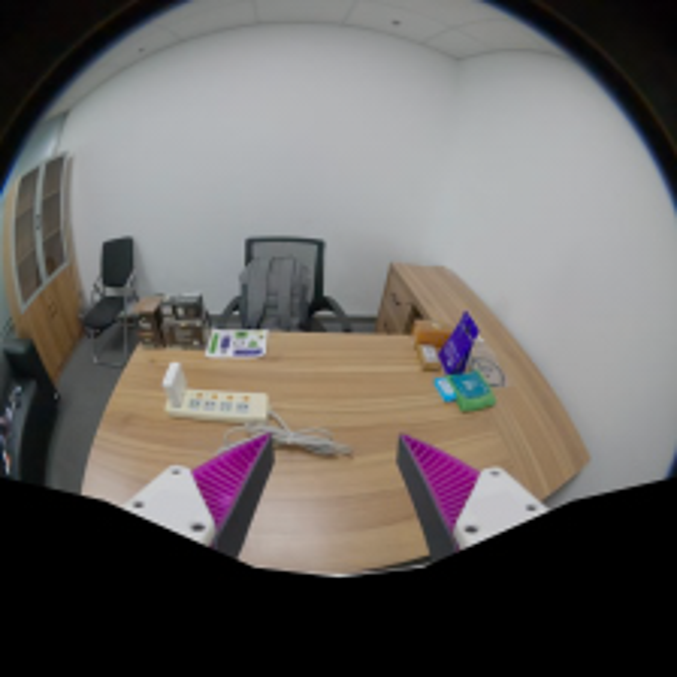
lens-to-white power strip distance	0.58 meters
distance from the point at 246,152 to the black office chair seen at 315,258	0.90 meters
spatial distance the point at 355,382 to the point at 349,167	1.44 meters
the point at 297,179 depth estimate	1.48 meters
